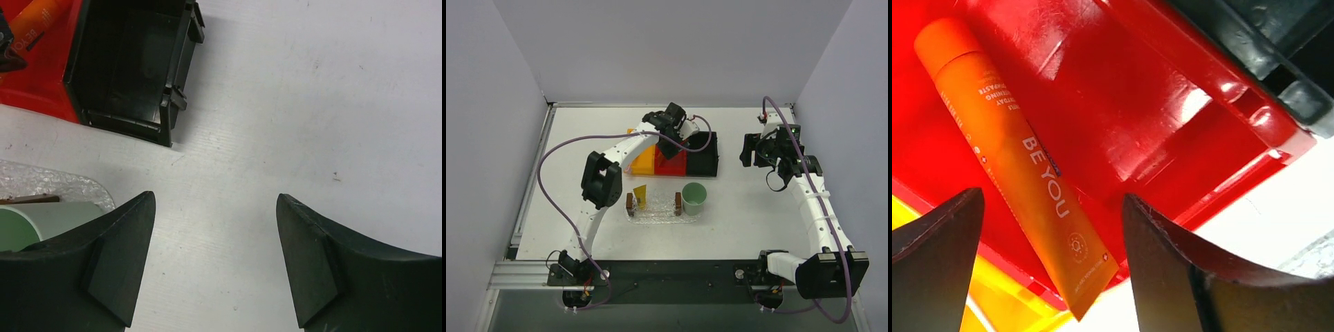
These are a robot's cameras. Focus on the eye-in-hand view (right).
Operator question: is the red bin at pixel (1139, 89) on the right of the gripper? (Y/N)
Y

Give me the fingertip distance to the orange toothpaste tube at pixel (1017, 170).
22 mm

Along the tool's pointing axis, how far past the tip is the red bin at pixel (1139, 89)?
63 mm

